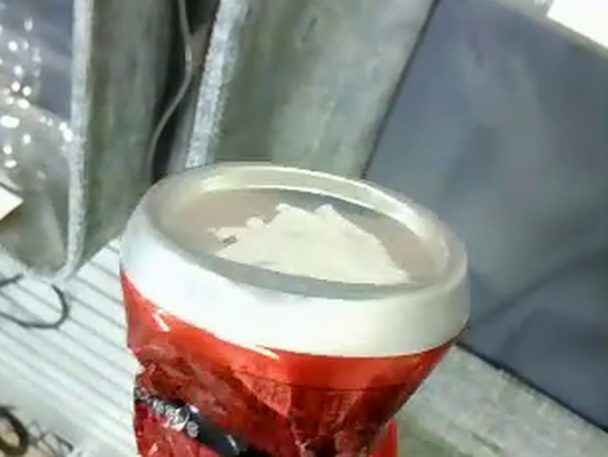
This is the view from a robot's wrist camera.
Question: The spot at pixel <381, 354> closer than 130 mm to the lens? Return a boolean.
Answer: True

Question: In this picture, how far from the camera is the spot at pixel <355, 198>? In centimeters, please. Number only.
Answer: 12.7

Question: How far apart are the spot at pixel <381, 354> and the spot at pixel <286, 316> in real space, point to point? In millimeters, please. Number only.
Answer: 14

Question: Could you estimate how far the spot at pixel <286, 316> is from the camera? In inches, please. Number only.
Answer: 3.7

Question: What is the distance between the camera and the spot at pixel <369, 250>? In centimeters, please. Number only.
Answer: 11.1

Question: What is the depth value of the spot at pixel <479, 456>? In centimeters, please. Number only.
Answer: 28.3

